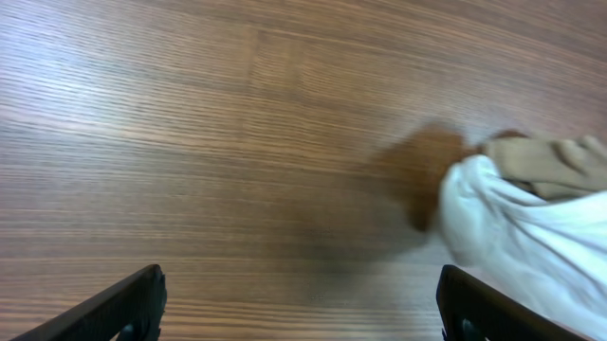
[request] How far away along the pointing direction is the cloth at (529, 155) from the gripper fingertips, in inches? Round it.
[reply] About 8in along the axis.
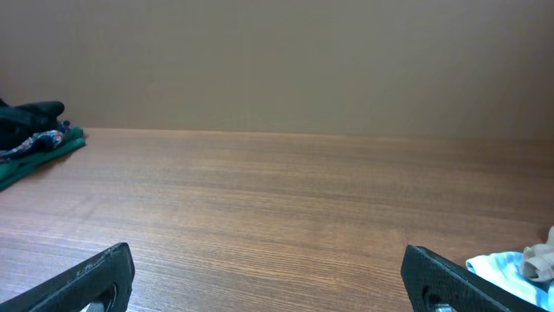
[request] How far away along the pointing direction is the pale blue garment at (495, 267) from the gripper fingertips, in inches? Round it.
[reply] About 5in along the axis.
